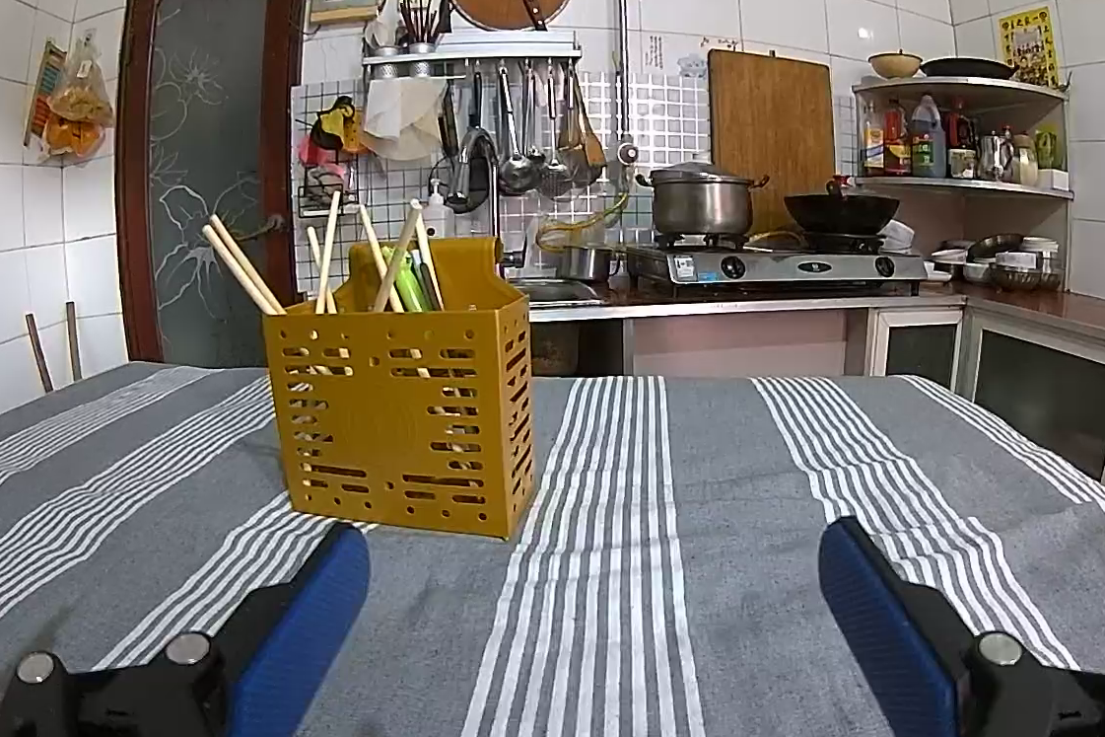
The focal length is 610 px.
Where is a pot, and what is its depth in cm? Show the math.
Position in the image: (703, 203)
Edges: (701, 233), (703, 162)
Span in the image = √((703 − 701)² + (233 − 162)²) = 71 px
Physical span ≈ 16.5 cm
Depth = focal length × physical span ÷ span in the image = 610 × 16.5 ÷ 71 = 141.8 cm
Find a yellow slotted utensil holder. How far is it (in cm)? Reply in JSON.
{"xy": [407, 405], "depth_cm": 32.5}
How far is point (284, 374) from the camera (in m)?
0.33
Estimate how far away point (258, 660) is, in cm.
6.7
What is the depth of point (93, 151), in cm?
133.7
